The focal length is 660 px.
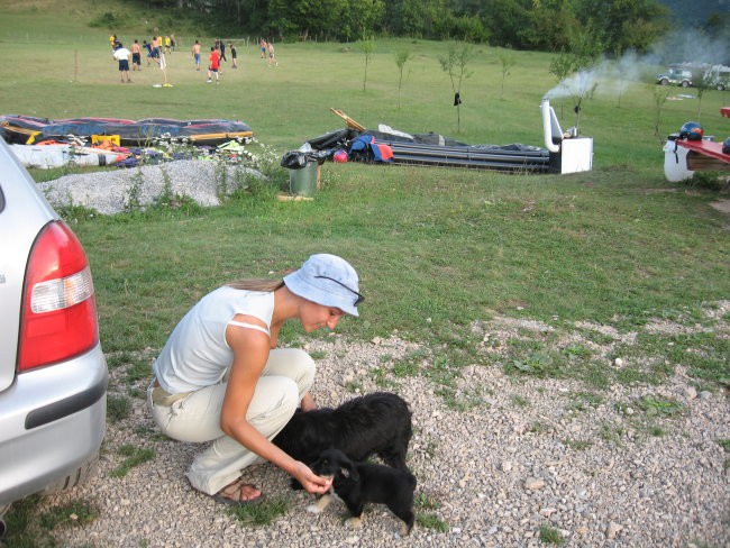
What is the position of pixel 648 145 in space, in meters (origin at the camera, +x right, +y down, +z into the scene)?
(9.34, -4.24, 21.66)

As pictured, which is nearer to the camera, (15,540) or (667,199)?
(15,540)

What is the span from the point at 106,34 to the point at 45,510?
67487 millimetres

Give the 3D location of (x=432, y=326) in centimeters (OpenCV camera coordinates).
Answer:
(53, 41, 517)

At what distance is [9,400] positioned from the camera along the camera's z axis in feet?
7.27

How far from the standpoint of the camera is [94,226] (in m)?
7.93

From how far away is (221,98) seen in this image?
26453 millimetres

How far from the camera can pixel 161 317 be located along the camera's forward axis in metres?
5.07

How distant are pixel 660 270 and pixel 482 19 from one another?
67.3 meters

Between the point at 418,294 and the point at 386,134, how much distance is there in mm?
10478

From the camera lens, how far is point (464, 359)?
4.64m

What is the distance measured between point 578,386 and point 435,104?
81.3ft

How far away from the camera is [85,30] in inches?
2467

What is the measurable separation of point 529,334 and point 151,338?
9.37ft

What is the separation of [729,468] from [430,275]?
3247 millimetres

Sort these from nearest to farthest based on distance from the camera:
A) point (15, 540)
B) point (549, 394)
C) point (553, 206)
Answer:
1. point (15, 540)
2. point (549, 394)
3. point (553, 206)

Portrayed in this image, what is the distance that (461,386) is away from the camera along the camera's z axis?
4.31 metres

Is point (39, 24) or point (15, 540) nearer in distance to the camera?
point (15, 540)

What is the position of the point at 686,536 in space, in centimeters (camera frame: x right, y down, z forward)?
(149, 121, 304)

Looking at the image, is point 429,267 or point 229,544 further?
point 429,267

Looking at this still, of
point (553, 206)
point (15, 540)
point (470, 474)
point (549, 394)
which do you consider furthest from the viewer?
point (553, 206)

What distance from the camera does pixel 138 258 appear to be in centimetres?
651

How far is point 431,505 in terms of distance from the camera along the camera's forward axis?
319 centimetres
